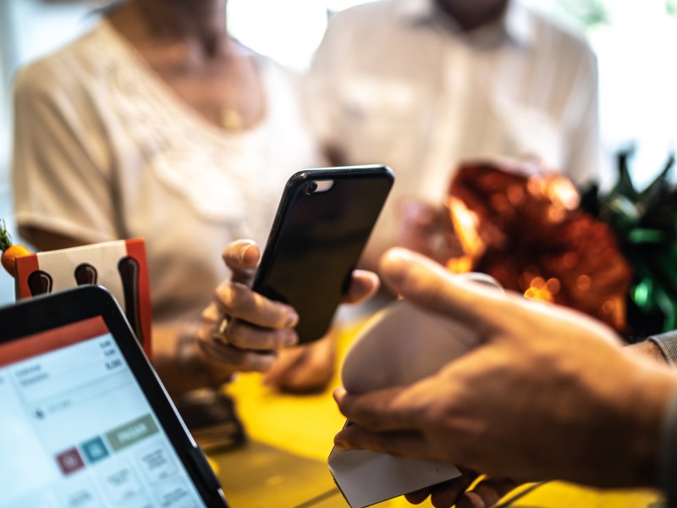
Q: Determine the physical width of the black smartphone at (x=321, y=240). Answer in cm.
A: 6.7 centimeters
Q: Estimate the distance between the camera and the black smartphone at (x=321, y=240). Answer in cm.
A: 71.8 centimeters
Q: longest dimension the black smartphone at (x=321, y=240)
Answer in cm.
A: 13.5 centimeters
